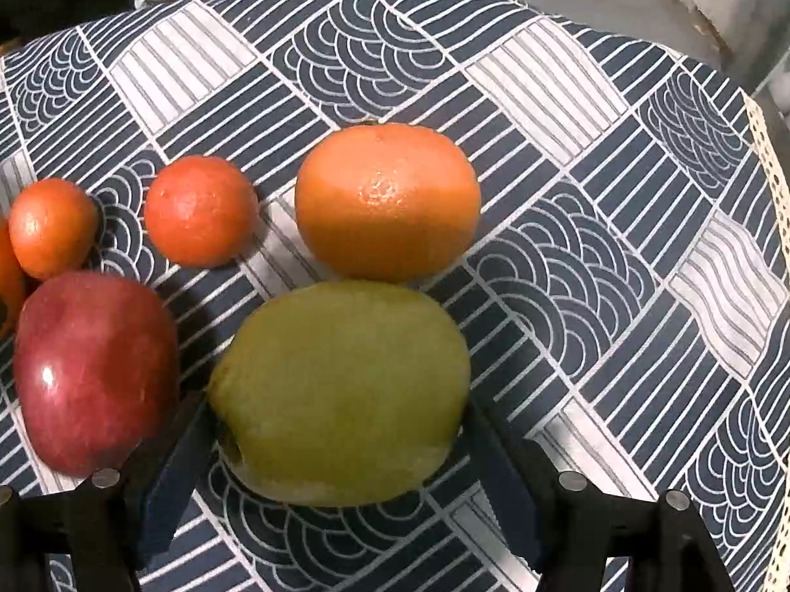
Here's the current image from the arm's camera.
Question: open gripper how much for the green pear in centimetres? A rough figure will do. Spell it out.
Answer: eight centimetres

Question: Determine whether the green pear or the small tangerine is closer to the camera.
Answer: the green pear

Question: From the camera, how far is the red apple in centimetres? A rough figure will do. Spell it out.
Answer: ten centimetres

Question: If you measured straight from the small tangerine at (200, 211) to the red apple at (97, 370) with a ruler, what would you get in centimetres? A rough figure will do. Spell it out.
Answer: six centimetres

